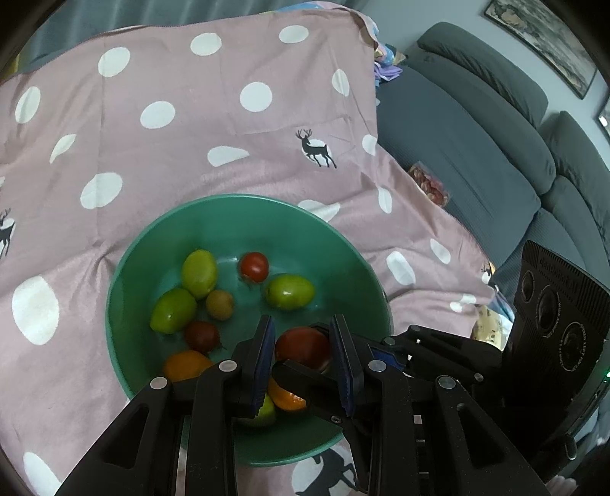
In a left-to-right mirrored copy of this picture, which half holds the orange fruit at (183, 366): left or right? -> right
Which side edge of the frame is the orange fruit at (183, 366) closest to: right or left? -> left
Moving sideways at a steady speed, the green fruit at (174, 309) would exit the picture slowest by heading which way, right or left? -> right
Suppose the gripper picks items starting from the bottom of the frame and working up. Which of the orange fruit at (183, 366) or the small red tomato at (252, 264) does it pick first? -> the orange fruit
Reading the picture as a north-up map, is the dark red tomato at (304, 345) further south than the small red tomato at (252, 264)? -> yes
